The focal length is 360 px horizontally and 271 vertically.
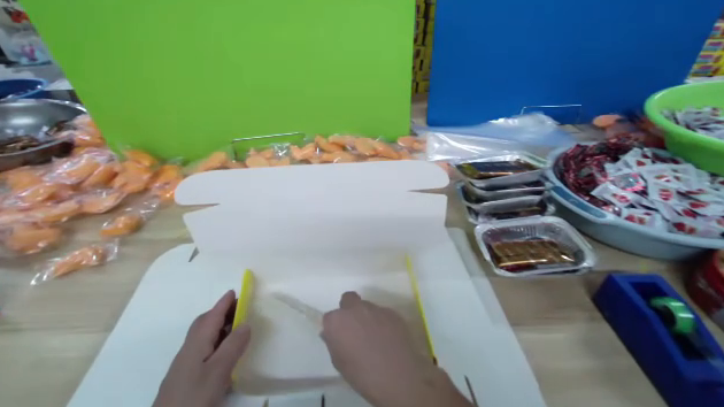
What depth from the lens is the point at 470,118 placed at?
34.18 inches

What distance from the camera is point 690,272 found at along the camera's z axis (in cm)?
52.4

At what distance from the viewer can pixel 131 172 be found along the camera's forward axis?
0.68 meters

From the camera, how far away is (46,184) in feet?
2.04

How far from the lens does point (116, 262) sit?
22.62 inches

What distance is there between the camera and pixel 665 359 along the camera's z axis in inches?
16.29

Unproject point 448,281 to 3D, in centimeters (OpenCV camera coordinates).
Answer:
(10.7, 11.8, 49.5)

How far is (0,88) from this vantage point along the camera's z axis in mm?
970

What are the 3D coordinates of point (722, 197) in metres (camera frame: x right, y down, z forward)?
(0.512, -0.013, 0.528)

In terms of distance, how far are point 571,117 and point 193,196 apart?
3.015 feet

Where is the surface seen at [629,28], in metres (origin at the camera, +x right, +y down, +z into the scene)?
(0.584, -0.490, 0.669)

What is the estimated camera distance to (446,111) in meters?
0.84

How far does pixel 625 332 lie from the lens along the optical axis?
45.8cm

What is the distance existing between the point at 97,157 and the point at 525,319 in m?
0.78

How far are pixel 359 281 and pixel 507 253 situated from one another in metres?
0.20
